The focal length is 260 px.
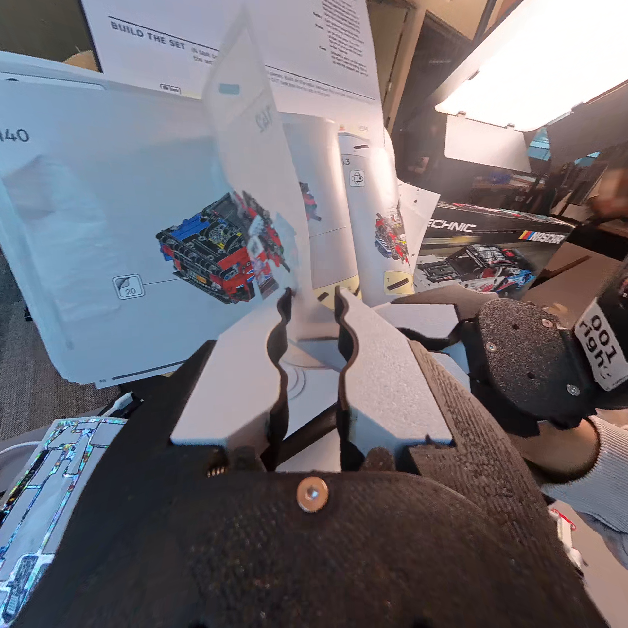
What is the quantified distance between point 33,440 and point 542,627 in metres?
0.454

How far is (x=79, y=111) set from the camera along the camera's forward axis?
160mm

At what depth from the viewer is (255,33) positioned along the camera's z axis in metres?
0.222

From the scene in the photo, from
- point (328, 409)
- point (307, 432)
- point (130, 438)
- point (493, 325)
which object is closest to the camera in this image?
point (130, 438)

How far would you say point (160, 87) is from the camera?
0.611 feet

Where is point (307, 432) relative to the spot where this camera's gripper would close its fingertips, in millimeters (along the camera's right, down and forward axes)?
(-8, 179, 211)

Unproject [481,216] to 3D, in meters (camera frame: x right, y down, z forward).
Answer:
(0.292, -0.169, 0.458)

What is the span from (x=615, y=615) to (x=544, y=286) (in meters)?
0.834

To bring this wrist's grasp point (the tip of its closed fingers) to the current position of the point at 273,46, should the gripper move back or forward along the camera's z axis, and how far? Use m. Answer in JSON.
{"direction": "forward", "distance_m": 0.079}

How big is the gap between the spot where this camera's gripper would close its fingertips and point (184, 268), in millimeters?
118

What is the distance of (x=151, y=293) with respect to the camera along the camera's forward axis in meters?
0.200

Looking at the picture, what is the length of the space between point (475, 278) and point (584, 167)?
9.364 ft

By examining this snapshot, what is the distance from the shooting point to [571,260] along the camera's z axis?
1.137m

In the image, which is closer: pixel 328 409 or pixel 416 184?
pixel 328 409

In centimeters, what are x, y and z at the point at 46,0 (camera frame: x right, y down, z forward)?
(-202.9, -237.9, 200.0)

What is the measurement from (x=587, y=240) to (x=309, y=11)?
2846 mm

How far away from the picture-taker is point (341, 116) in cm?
28.2

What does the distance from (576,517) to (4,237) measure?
0.629 m

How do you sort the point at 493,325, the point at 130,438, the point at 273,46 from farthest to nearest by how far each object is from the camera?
the point at 273,46, the point at 493,325, the point at 130,438

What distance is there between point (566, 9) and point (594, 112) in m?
0.200

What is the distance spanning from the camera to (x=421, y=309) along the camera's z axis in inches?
6.71

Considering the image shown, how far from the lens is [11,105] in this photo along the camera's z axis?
0.480 feet

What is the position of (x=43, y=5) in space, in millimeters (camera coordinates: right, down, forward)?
(-2055, -2345, 2002)

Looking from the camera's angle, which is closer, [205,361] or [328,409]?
[205,361]

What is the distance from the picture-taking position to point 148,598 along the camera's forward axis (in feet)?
0.127

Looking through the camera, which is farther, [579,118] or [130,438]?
[579,118]

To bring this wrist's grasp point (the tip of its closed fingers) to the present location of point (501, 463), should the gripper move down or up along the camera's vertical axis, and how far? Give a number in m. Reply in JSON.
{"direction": "down", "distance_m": 0.048}
